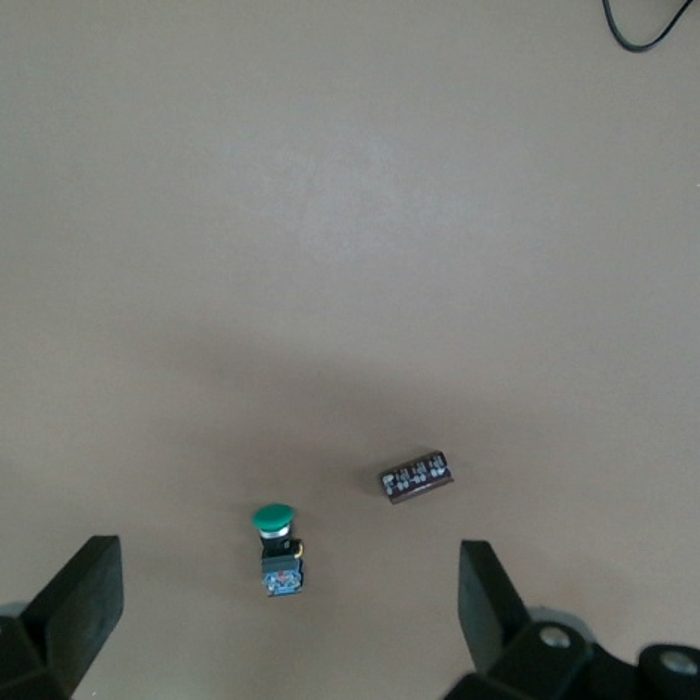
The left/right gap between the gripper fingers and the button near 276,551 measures forty millimetres left.
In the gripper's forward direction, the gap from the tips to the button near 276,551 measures three hundred fifty-three millimetres.
